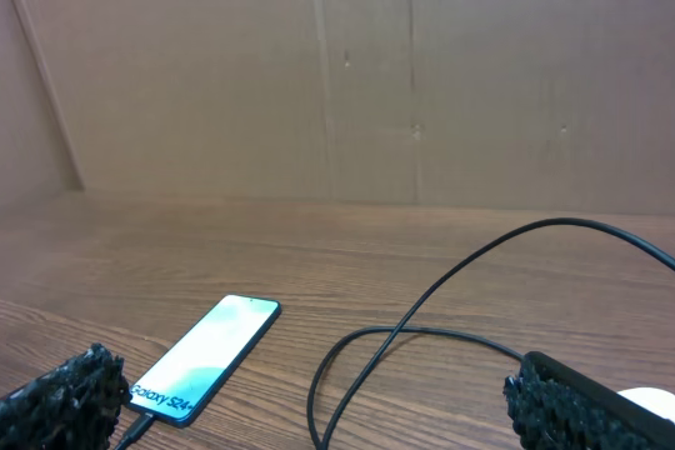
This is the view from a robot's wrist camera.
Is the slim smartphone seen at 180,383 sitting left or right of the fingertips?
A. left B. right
A
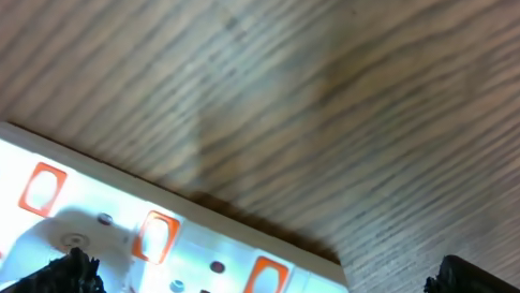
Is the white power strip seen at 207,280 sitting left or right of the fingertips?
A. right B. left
B
